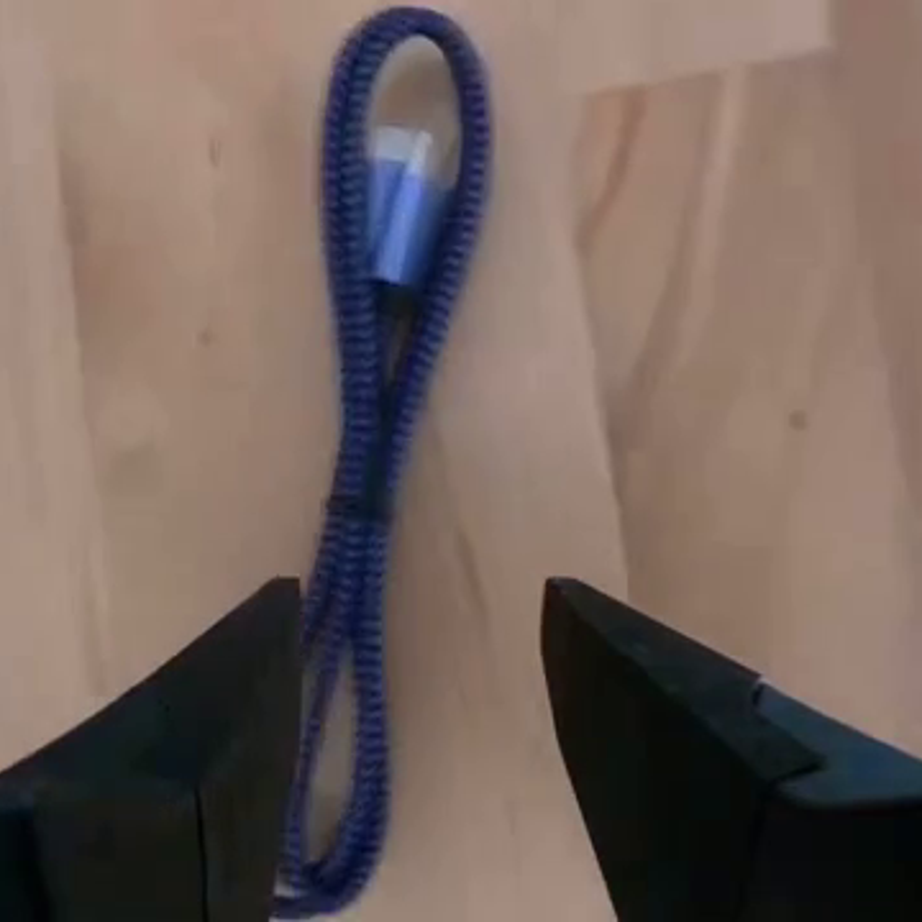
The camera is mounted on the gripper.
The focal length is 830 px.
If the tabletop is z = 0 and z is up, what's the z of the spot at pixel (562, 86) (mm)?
About 0 mm.

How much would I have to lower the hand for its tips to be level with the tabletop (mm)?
About 34 mm.

